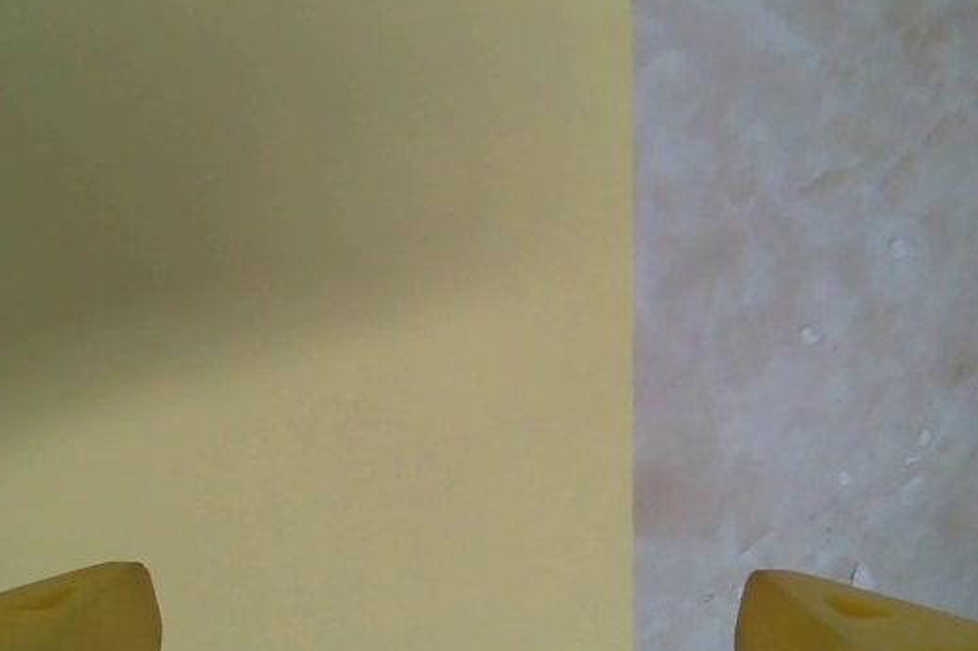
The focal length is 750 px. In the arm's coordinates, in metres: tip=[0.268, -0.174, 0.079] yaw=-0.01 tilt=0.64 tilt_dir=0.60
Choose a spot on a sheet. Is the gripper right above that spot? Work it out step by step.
Sheet: at (226, 346)
Spot straight below the gripper: (276, 473)
Offset right in the image ≈ -0.009 m
Offset up in the image ≈ 0.026 m
Image right, in the arm's axes = (cos(yaw), sin(yaw)) = (cos(-0.01), sin(-0.01)) = (1.000, -0.010)
Image up, in the arm's axes = (-sin(yaw), cos(yaw)) = (0.010, 1.000)
Move = offset right * image right + offset up * image up = -0.009 * (1.000, -0.010) + 0.026 * (0.010, 1.000) = (-0.009, 0.026) m
New position = tip + move = (0.268, -0.174) + (-0.009, 0.026) = (0.259, -0.148) m
Length of the move = sqrt((-0.009)^2 + 0.026^2) = 0.028 m
Lined up (within 0.02 m)? 0.028 >= 0.02, so no
